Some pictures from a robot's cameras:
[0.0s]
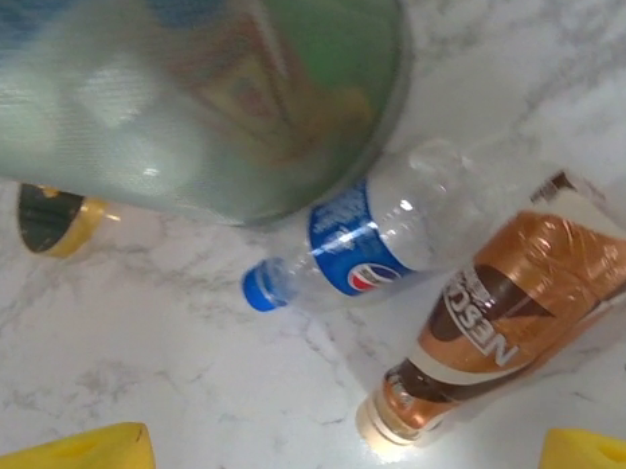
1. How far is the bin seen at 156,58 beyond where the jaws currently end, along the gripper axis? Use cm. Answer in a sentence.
The along-axis distance from the fingertips to the bin seen at 156,58 works out to 14.8 cm.
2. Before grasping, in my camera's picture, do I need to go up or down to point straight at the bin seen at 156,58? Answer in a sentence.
To point straight at the bin seen at 156,58, the robot's hand shifts in its camera picture up.
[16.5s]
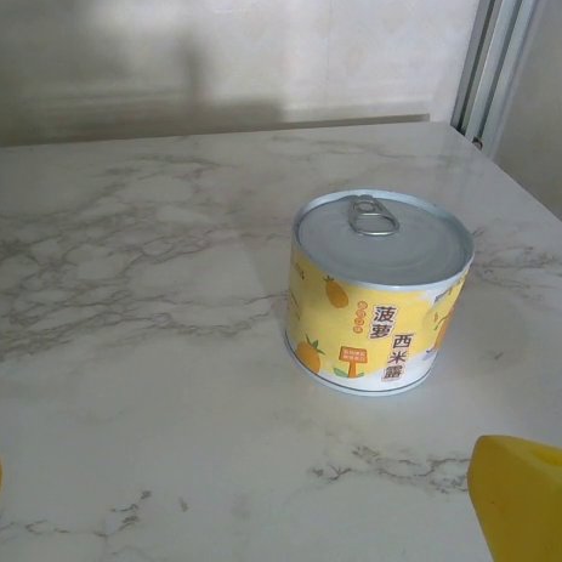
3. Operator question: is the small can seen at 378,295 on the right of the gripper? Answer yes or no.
Yes.
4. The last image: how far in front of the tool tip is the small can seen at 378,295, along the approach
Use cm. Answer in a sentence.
The approach depth from the fingertips to the small can seen at 378,295 is about 9.0 cm.
